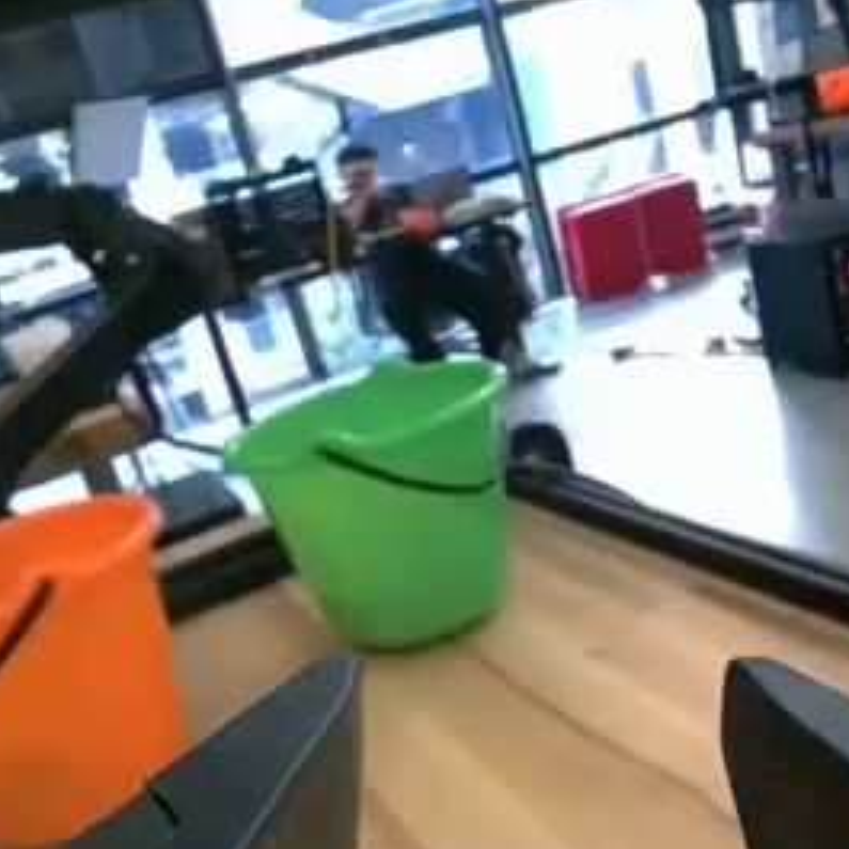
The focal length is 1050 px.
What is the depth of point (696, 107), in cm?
523.7
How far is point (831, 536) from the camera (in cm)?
258.4
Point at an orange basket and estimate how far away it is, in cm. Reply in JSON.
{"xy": [1, 651], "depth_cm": 42.7}
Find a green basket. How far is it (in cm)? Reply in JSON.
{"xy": [370, 462], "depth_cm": 52.1}
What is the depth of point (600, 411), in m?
4.185
